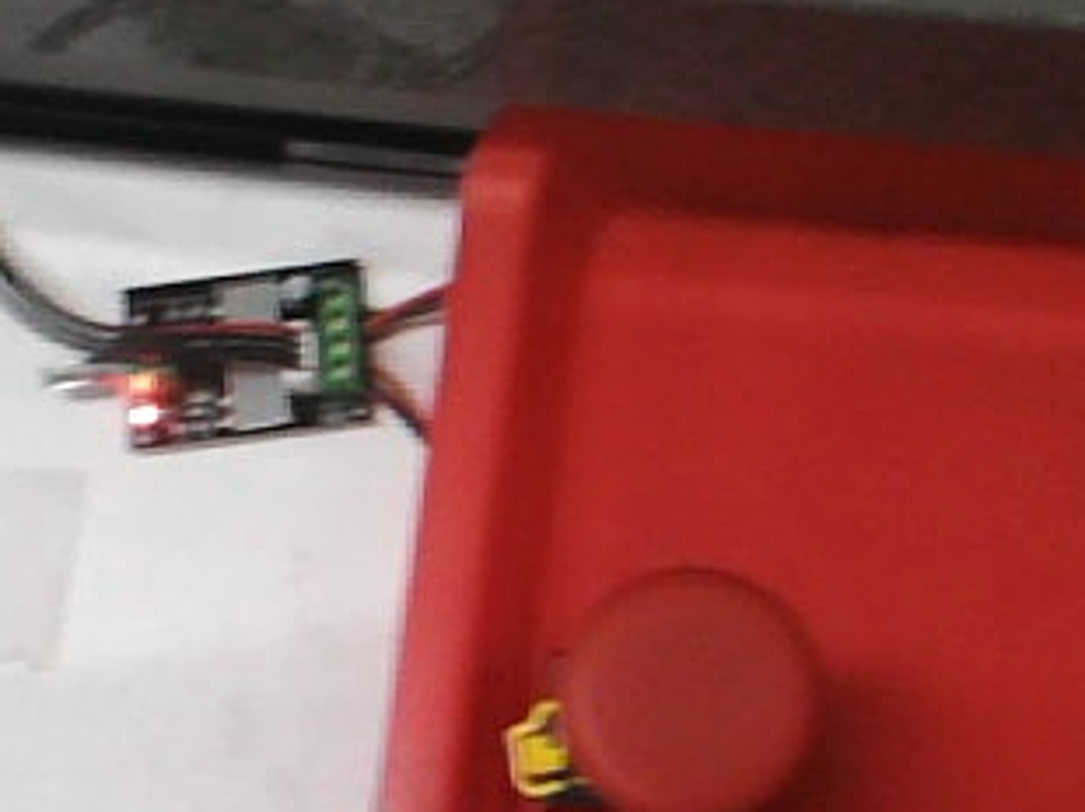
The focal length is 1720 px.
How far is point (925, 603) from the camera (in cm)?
32.2
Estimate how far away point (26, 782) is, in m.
0.33
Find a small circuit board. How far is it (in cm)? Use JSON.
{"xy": [204, 397], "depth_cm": 34.4}
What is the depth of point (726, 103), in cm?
28.5
